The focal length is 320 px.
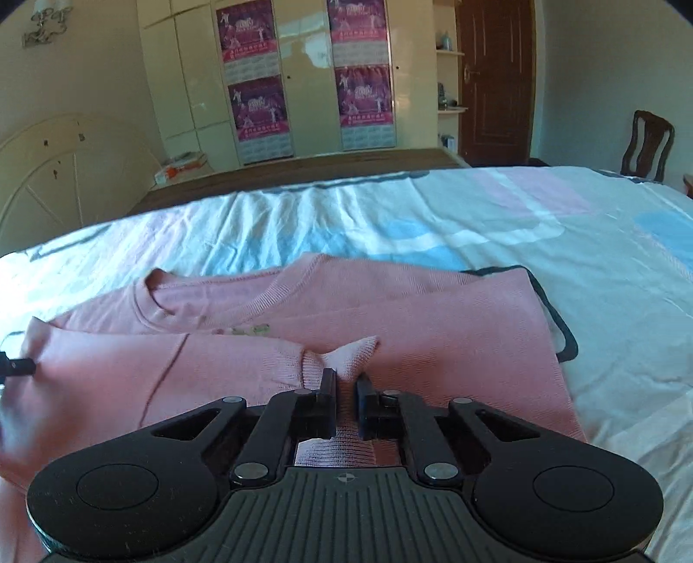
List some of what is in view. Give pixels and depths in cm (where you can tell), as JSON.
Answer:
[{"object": "small pink knit sweater", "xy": [432, 330], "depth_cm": 21.3}, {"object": "wooden chair", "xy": [648, 141]}, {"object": "brown door", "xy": [493, 78], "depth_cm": 219.2}]

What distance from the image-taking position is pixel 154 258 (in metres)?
0.348

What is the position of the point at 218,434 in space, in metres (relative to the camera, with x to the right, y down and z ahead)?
(-0.031, 0.032, 0.069)

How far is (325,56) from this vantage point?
5.726 ft

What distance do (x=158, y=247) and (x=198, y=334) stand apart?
0.713 feet

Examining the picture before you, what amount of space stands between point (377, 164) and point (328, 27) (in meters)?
1.172

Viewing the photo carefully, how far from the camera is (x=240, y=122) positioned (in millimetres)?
1999

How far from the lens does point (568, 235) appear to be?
29.1 centimetres

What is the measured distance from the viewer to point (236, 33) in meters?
1.551

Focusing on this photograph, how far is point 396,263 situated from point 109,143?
196.4 cm

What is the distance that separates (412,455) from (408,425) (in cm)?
1.4

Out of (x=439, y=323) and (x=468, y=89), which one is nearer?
(x=439, y=323)

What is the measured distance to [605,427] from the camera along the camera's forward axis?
0.140 metres

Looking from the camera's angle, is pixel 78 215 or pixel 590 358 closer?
pixel 590 358

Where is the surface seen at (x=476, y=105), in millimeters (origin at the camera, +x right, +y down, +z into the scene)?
(1169, -1742, 2367)

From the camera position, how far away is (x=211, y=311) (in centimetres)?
25.6

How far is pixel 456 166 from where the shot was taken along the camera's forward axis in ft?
4.820

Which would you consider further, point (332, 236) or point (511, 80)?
point (511, 80)
